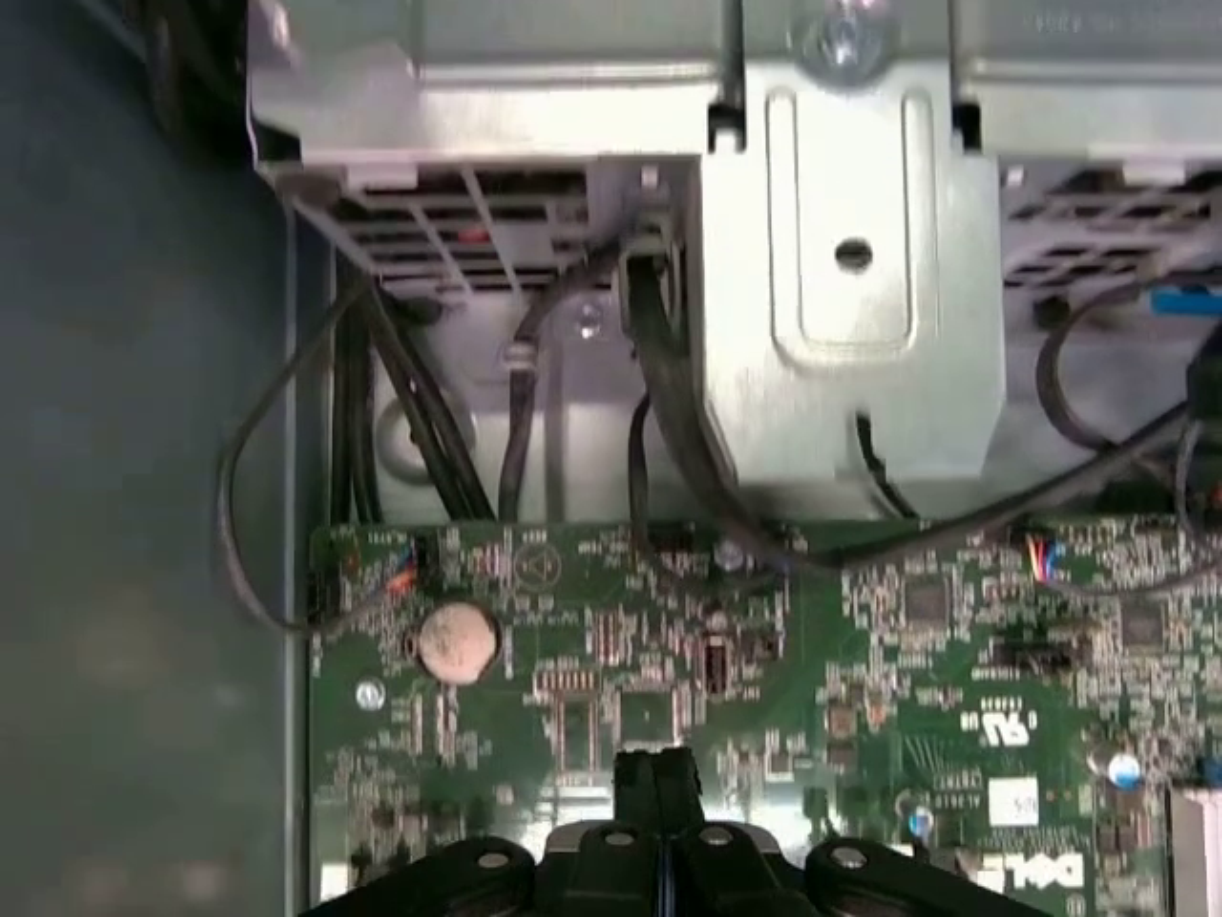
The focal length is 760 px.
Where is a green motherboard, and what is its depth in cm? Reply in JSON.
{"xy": [917, 650], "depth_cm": 20.1}
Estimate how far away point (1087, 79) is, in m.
0.123
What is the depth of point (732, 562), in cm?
19.9
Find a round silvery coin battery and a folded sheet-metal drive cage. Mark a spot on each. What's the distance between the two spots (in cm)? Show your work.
Round silvery coin battery: pixel (459, 639), depth ≈ 19.4 cm
Folded sheet-metal drive cage: pixel (850, 285), depth ≈ 12.1 cm
Gap across the image ≈ 10.6 cm
Depth gap = 19.4 - 12.1 = 7.3 cm
Distance = sqrt(gap across the image^2 + depth gap^2) = sqrt(10.6^2 + 7.3^2) = 12.9 cm
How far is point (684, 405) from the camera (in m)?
0.129
